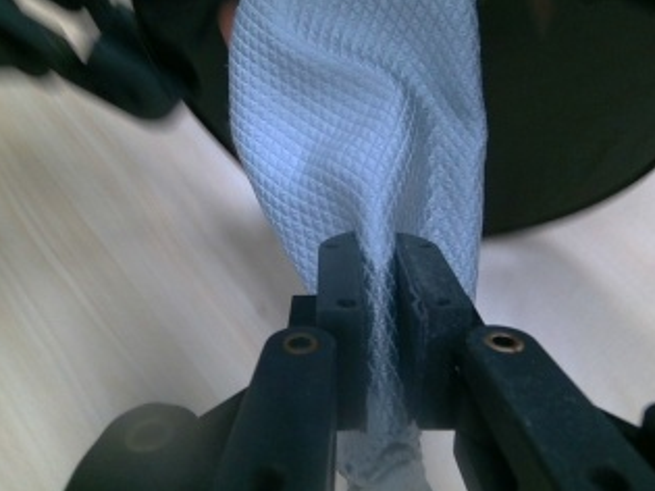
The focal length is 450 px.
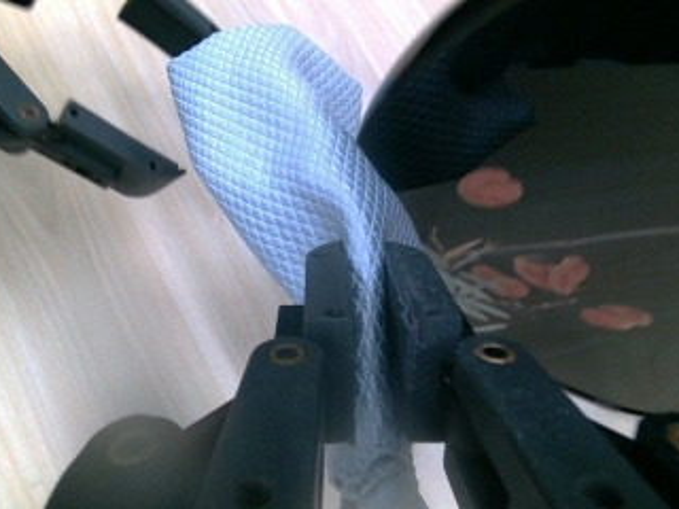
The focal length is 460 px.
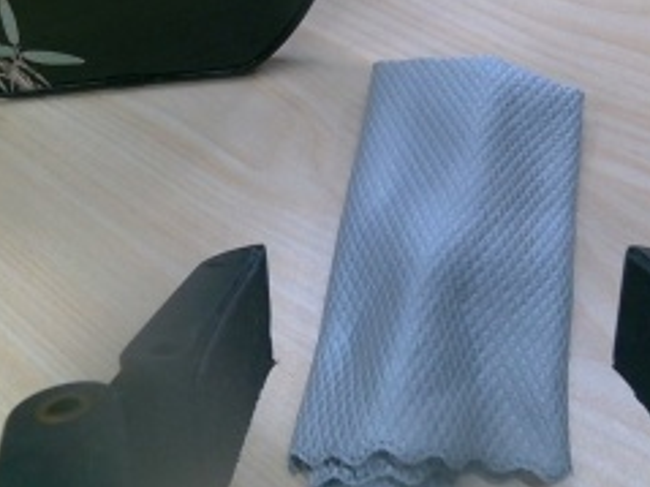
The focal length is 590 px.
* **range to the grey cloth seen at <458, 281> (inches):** 6.2
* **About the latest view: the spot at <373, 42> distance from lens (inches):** 8.8
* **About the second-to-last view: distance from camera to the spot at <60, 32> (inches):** 10.3
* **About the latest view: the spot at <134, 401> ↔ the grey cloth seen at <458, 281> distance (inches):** 4.1
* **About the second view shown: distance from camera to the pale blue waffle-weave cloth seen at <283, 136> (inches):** 4.1
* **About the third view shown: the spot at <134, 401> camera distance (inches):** 2.8
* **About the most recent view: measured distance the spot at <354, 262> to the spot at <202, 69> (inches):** 4.0
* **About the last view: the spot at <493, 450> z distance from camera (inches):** 5.7
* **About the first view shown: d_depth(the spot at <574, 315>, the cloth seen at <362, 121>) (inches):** 5.1
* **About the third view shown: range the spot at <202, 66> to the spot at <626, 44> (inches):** 6.1
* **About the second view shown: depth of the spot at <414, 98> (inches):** 4.4
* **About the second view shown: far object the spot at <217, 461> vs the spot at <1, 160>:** spot at <1, 160>
